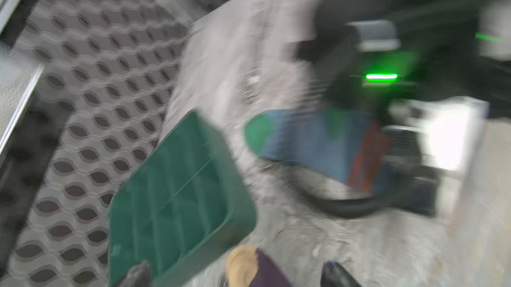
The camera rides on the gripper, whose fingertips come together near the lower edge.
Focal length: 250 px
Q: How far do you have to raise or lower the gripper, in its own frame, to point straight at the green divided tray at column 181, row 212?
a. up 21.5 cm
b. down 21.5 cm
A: b
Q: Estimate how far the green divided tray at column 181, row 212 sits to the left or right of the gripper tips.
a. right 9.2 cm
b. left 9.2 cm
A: b
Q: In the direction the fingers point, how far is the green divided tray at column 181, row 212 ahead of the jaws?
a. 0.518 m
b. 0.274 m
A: b
